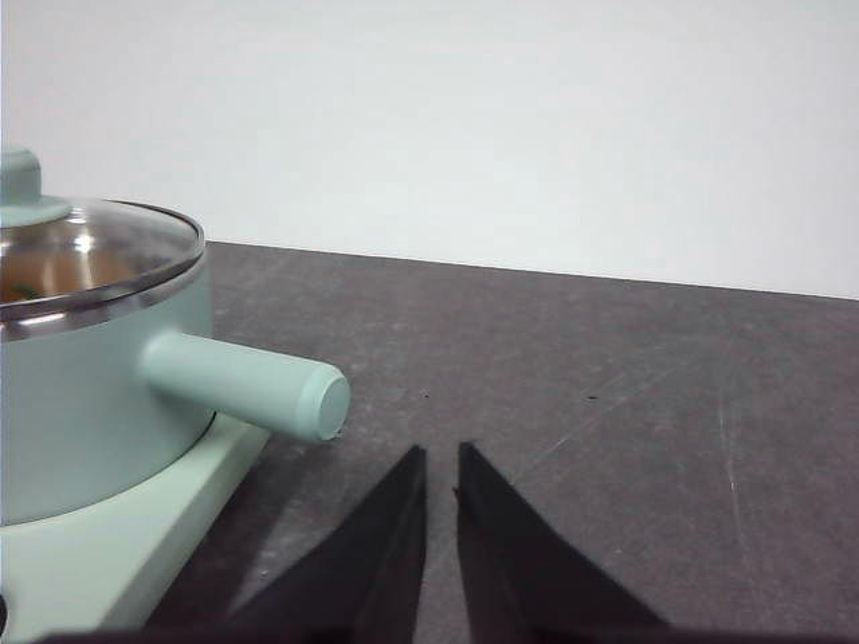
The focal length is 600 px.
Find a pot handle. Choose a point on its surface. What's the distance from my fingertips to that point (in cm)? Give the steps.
Where the fingertips would meet: at (445, 465), depth ≈ 12.3 cm
Pot handle: at (287, 395), depth ≈ 22.7 cm
Ahead = object depth − fingertip depth = 22.7 − 12.3 = 10.4 cm
Right of the fingertips ≈ -5.8 cm
Down from the fingertips ≈ -0.1 cm
Total distance = √(ahead² + right² + down²) = √(10.4² + (-5.8)² + (-0.1)²) = 11.9 cm
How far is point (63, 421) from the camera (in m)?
0.234
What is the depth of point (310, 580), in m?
0.075
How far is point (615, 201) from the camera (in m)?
0.703
